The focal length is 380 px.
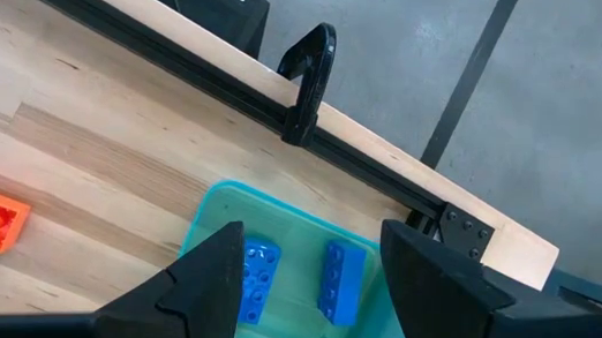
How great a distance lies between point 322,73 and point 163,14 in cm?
12.9

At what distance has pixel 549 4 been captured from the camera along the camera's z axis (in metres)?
1.537

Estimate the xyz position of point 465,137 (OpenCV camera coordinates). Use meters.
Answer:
(0.619, -0.117, 1.447)

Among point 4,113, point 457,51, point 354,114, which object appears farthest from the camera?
point 457,51

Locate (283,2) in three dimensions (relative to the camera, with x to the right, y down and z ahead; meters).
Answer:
(-0.060, -0.544, 1.225)

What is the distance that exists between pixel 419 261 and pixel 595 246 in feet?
6.696

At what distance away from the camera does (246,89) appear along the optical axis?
298 mm

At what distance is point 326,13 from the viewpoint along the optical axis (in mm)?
1271

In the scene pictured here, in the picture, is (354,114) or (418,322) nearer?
(418,322)

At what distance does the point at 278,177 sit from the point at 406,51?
1182 millimetres

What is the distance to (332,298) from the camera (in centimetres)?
31.8

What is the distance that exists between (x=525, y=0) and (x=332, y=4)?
31.76 inches

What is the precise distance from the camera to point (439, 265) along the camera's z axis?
76 mm

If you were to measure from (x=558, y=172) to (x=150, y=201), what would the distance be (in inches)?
69.03

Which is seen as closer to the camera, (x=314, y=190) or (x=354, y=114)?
(x=314, y=190)

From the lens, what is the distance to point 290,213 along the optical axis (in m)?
0.330

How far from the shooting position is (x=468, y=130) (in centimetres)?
145.0

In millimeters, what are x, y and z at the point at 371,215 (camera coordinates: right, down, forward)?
(66, 43, 355)

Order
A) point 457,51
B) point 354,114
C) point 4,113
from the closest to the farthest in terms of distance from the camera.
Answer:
point 4,113
point 354,114
point 457,51

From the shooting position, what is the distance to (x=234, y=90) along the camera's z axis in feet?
0.976

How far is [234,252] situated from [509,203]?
1.665 metres

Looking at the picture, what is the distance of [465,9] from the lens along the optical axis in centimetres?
141.9
